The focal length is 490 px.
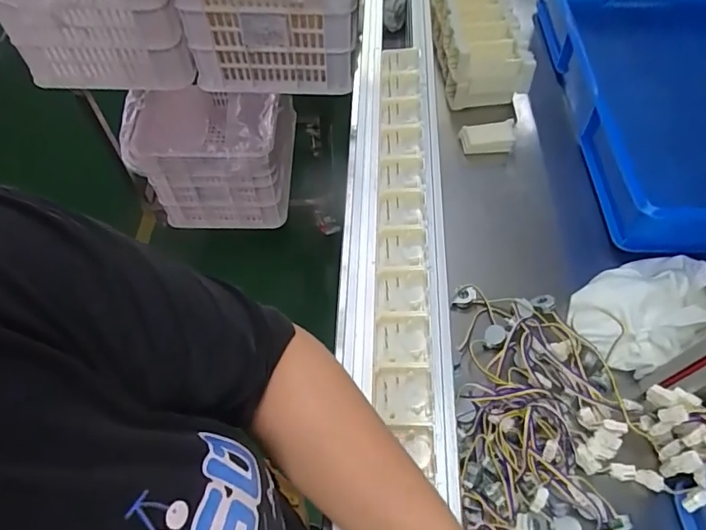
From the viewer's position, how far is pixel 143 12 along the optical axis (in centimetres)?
96.9

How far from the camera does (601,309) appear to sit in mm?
599

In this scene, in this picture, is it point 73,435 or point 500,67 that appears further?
point 500,67

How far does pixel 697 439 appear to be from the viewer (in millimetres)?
465

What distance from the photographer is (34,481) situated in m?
0.18

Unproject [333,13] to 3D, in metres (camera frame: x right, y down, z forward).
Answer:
(-0.038, -0.500, 0.980)

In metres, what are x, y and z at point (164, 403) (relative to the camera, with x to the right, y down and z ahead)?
(-0.096, 0.071, 0.252)

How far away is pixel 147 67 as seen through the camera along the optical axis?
1075 millimetres

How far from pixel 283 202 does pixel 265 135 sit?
0.25 m

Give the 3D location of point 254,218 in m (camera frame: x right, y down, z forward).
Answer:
(-0.299, -0.141, 1.499)

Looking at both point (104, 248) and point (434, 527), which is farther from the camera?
point (434, 527)

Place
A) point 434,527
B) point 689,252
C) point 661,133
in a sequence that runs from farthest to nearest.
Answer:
1. point 661,133
2. point 689,252
3. point 434,527

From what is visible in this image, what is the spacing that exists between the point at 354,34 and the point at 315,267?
827mm

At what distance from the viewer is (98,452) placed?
20.1 centimetres

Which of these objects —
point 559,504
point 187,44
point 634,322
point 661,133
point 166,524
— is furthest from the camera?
point 187,44

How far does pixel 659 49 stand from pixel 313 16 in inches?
25.32

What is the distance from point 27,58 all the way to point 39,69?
0.03 m

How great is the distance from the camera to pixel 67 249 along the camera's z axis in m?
0.21

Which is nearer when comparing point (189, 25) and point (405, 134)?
point (405, 134)

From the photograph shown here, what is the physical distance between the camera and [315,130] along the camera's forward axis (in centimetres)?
184.1

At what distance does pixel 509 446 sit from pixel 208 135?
156.9 centimetres

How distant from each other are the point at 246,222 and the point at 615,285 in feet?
3.73

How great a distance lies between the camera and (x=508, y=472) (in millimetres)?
504
